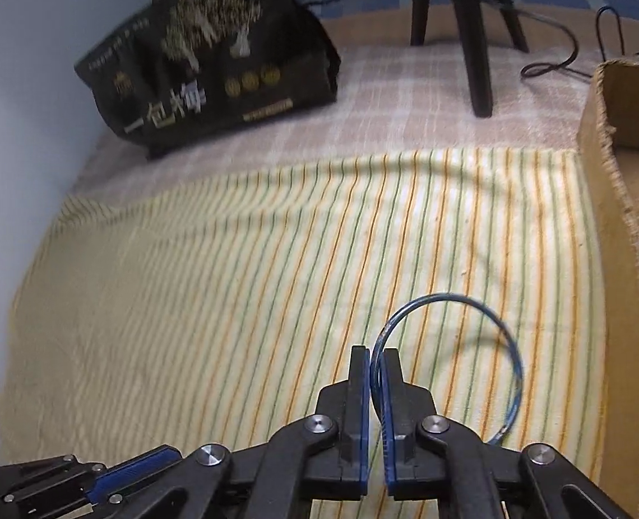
I want to know how far point (123, 281) is from the camera. Round it.
Roughly 0.26 m.
If I drew a straight line from point (634, 247) to point (389, 345), how long would it be? Round it.
Looks like 0.11 m.
What's the camera depth reading for point (389, 345)? Round it.
The depth is 0.16 m.
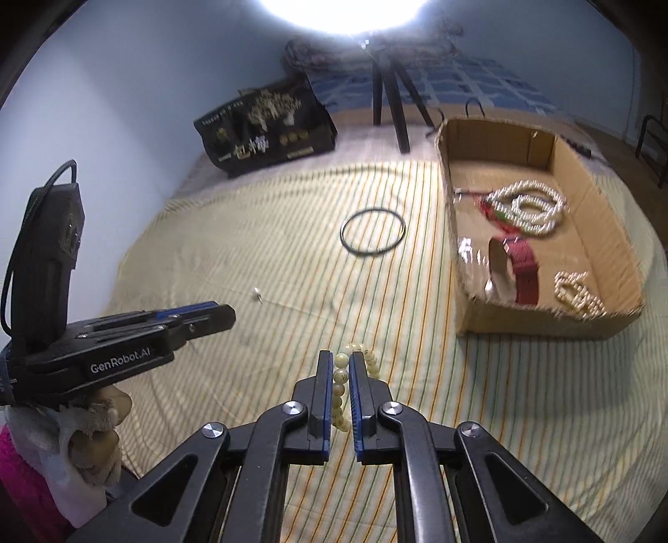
I want to know how far point (481, 166) is from the camera. Round it.
Roughly 0.26 m.
If I drew a straight line from point (475, 343) to point (183, 265), how long would it be? Round it.
Looks like 0.38 m.
What's the camera depth reading for point (432, 298)? Round it.
The depth is 0.21 m.
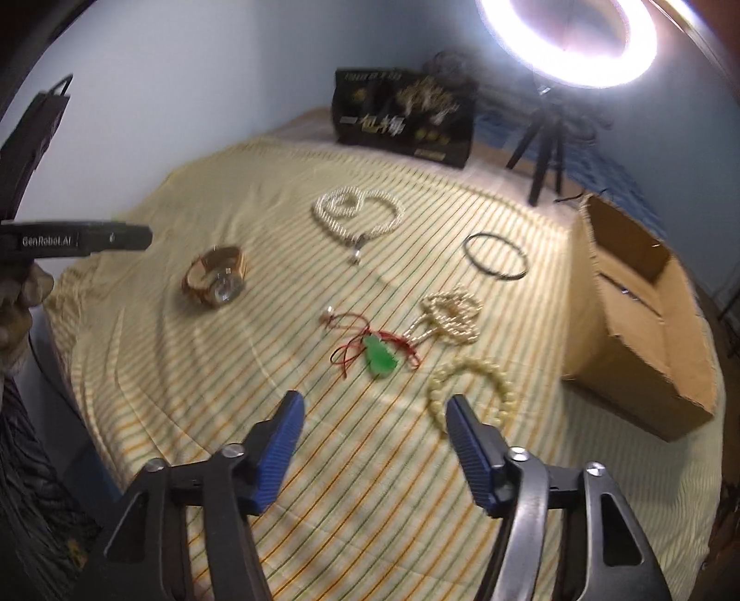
I want to know how far point (457, 218) is from the camera. Round it.
Roughly 0.29 m.
If I drew a straight line from point (457, 218) to point (421, 236), how long would it be? Round it.
Looks like 0.06 m.
What's the camera depth reading for point (421, 236)? Round it.
The depth is 0.27 m.
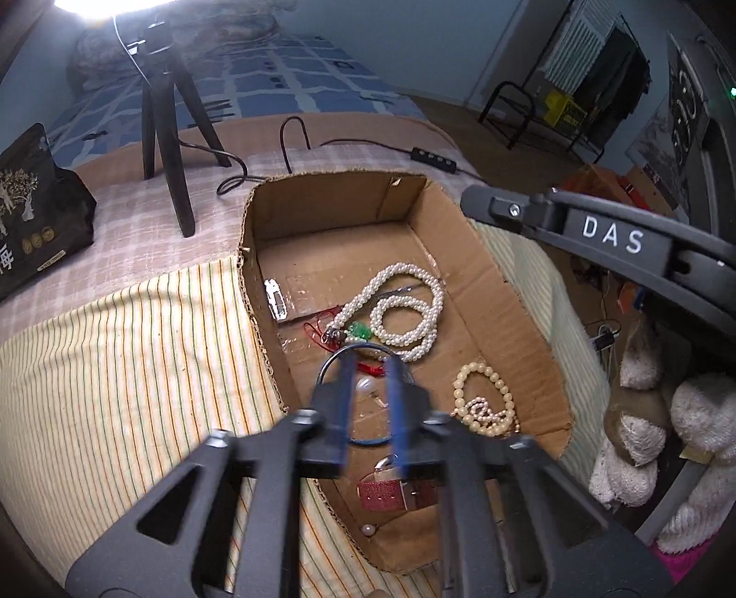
I want to know how far point (462, 284) is from the camera. Round it.
Roughly 0.24 m.
If I drew a straight line from point (464, 206) to point (462, 284), how long would it be? Round it.
Looks like 0.11 m.
What's the camera depth reading for point (319, 324)? Round it.
The depth is 0.20 m.
